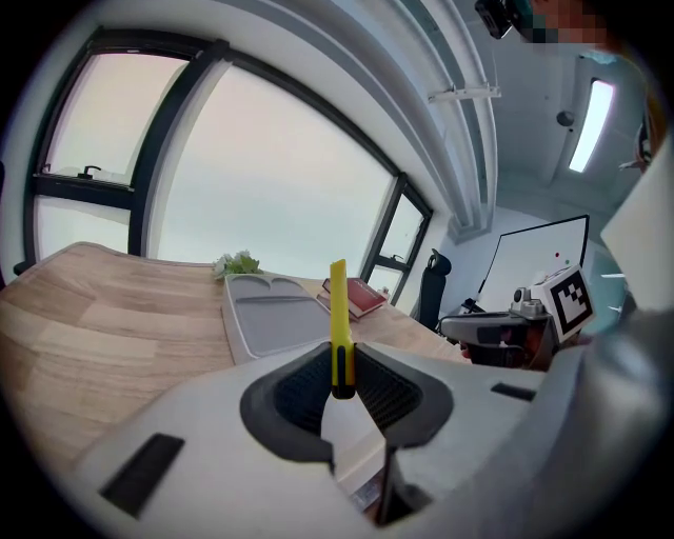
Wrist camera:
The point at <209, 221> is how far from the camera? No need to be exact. 68 centimeters
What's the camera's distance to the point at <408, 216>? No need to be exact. 169 centimeters
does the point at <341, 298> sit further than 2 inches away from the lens Yep
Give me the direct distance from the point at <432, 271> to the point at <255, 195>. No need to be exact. 123 centimeters
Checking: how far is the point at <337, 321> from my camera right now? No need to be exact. 12 centimeters
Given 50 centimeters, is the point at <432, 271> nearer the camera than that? Nope
